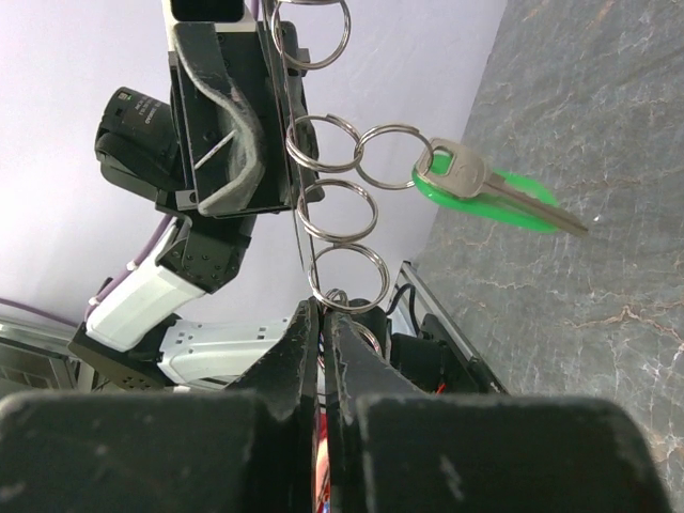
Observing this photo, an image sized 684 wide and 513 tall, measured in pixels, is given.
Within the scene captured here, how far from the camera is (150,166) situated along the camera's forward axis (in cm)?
31.3

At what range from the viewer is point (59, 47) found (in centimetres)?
69.0

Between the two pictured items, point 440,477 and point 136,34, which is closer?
point 440,477

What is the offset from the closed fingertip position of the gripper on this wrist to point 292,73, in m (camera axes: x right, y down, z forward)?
(-0.020, -0.113, 0.090)

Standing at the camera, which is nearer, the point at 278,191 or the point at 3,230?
the point at 278,191

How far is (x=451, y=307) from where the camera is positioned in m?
0.567

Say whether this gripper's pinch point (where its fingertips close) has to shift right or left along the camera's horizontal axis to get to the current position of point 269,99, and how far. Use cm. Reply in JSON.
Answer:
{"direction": "left", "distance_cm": 3.2}

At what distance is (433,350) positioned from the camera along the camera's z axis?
51.0cm

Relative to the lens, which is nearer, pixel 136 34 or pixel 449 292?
pixel 449 292

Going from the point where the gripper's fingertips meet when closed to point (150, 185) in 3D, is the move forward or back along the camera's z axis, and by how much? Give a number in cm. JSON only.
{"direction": "forward", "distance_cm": 18.1}

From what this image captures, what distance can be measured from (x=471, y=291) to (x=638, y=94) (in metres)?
0.251

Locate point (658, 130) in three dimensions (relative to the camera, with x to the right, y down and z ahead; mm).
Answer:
(209, -83, 308)

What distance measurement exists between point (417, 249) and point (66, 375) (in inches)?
23.93

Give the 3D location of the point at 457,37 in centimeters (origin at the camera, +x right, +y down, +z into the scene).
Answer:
(18.2, -34.4, 73.1)

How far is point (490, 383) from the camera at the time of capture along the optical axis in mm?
433

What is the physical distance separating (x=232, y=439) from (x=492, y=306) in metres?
0.466

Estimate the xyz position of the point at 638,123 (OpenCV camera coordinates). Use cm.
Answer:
(20.9, -9.4, 33.0)

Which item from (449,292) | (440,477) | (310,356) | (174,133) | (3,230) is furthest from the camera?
(3,230)

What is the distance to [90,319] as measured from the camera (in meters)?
0.486

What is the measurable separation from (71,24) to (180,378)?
568 millimetres

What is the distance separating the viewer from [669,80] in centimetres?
31.2

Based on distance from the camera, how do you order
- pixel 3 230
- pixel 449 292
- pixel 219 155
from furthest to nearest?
1. pixel 3 230
2. pixel 449 292
3. pixel 219 155

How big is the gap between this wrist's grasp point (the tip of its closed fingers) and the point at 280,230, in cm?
64.8

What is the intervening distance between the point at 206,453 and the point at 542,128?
0.498 m

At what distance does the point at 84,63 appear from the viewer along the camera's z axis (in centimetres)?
69.8

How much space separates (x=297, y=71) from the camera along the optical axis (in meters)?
0.240

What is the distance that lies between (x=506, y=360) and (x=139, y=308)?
350mm
